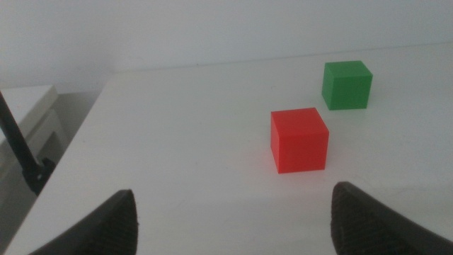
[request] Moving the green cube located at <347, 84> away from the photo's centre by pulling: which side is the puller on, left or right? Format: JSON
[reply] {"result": "right"}
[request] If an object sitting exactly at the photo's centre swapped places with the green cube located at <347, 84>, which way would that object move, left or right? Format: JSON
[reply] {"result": "right"}
